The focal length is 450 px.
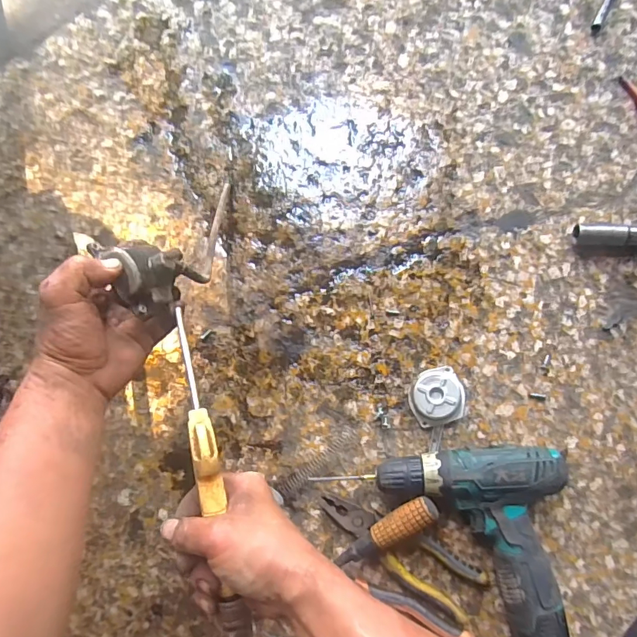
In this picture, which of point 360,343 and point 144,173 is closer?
point 360,343

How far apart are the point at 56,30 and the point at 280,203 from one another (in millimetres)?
406

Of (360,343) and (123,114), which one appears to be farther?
(123,114)

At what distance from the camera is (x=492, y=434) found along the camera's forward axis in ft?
1.594

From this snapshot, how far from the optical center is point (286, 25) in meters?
0.623

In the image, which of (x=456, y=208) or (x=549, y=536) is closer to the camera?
(x=549, y=536)

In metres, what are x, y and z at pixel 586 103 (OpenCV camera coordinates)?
(0.313, -0.246, 0.539)

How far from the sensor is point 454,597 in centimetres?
45.7

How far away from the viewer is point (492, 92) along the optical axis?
0.559 m

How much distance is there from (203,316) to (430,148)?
0.344m

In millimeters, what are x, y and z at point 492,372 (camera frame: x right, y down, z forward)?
(198, 63, 498)

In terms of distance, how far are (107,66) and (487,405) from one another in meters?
0.659

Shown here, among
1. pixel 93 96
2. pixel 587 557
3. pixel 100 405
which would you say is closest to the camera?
pixel 100 405

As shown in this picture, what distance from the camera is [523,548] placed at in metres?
0.415

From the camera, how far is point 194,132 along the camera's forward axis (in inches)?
24.25

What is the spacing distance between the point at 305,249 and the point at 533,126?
0.997 feet

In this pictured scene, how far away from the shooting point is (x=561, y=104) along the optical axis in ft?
1.785

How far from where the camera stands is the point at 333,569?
0.970 ft

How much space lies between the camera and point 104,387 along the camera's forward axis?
0.356m

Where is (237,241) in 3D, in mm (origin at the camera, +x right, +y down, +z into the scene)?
(-99, -92, 581)

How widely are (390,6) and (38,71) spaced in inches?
18.82

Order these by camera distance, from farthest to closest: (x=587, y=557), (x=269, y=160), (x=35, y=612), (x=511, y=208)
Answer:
(x=269, y=160)
(x=511, y=208)
(x=587, y=557)
(x=35, y=612)

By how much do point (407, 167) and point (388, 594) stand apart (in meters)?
0.490
